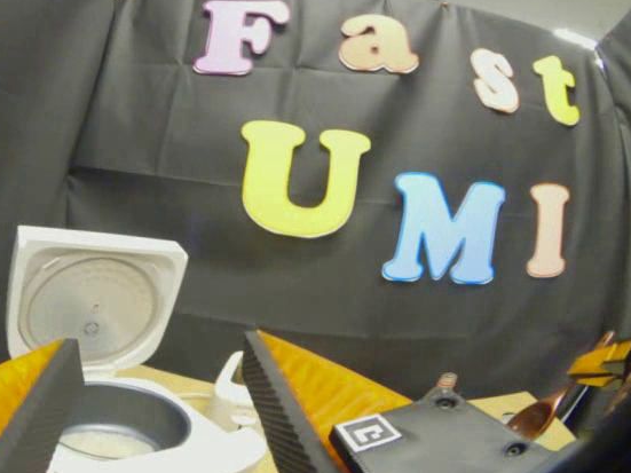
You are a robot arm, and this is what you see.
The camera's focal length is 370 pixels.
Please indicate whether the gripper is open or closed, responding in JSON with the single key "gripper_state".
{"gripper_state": "open"}
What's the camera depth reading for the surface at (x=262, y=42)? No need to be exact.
About 1002 millimetres
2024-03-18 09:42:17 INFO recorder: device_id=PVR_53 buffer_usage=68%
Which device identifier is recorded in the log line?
The recorded device identifier is PVR_53.
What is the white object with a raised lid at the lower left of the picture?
An open rice cooker
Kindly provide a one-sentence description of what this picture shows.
The picture shows a gripper with orange and black fingers in front of an open white appliance on a table, with colourful letters spelling "Fast UMI" on a black cloth backdrop.
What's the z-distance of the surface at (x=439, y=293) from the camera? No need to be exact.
About 1006 millimetres
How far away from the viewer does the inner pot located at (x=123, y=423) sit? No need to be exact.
About 475 millimetres
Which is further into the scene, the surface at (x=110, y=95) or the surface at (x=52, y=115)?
The surface at (x=110, y=95)
